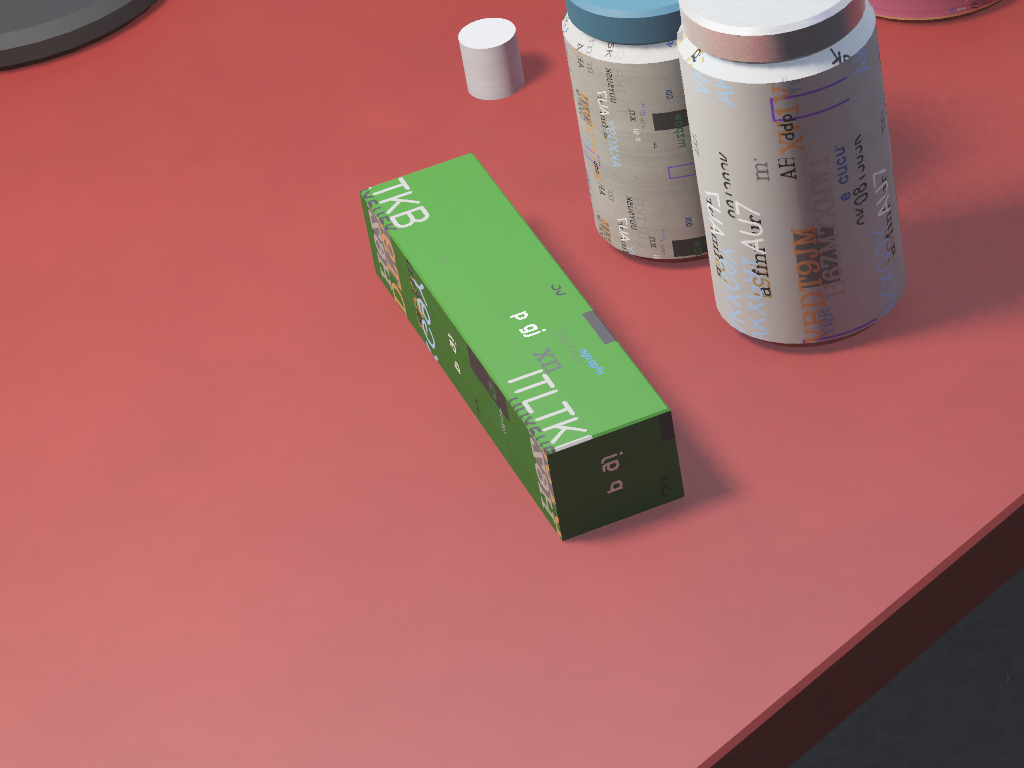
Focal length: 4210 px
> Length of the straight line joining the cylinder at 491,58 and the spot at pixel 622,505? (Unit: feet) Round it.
Approximately 1 ft
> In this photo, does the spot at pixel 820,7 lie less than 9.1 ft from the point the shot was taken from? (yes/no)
Yes
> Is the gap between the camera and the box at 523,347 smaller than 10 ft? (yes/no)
Yes
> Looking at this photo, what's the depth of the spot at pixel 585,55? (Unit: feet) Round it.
Approximately 5 ft
